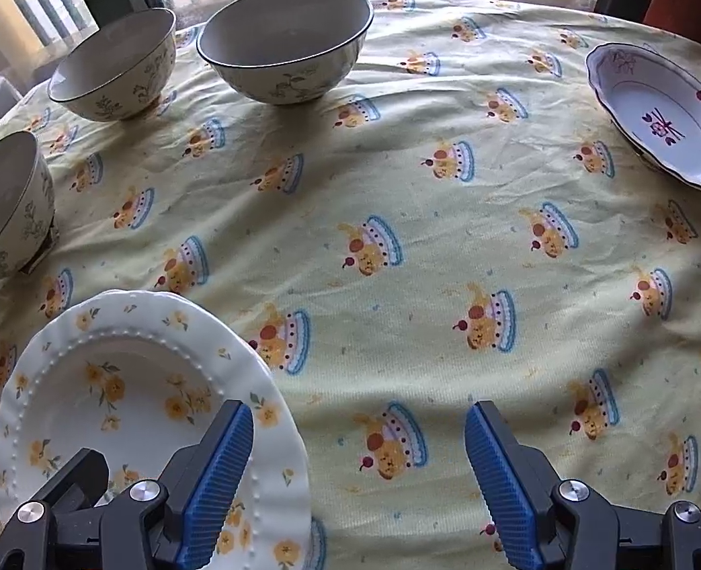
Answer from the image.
Say which is more distant from the camera: the spot at pixel (180, 152) or the spot at pixel (672, 169).
Of the spot at pixel (180, 152) and the spot at pixel (672, 169), the camera is farther from the spot at pixel (180, 152).
Depth order question: does the spot at pixel (448, 91) come after the spot at pixel (562, 222) going away from the camera?
yes
closest to cam between the spot at pixel (427, 125) and the spot at pixel (501, 497)?
Of the spot at pixel (427, 125) and the spot at pixel (501, 497), nearest the camera position is the spot at pixel (501, 497).
Tell me the distance between the camera and the spot at pixel (528, 403). No need to be exact.
Relative to the camera, the spot at pixel (528, 403) sits at a depth of 20 centimeters.
